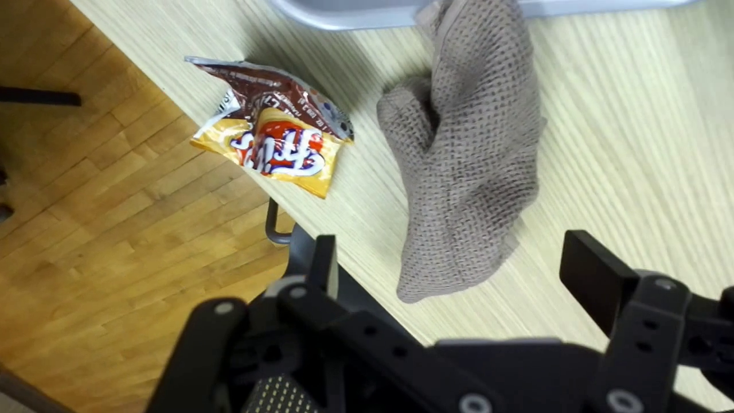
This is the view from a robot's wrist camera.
- Is the spot at (x=674, y=184) nearer to the camera than the spot at (x=139, y=307), or the other way round?
- the spot at (x=674, y=184)
- Distance between the spot at (x=428, y=289) and the spot at (x=160, y=277) please
- 158.3 cm
- Next: the spot at (x=428, y=289) or the spot at (x=160, y=277), which is closer to the camera?
- the spot at (x=428, y=289)
- What's the length of the vector from the spot at (x=139, y=307) to the spot at (x=674, y=184)?
- 192.7 cm
- For this image, determine the depth of the spot at (x=644, y=93).
- 28.6 cm
- Does the spot at (x=384, y=304) fall at a range of less than 24 cm from the camera? Yes or no?
- no
- Tell me the distance from the camera to the spot at (x=2, y=283).
- 177.7 cm
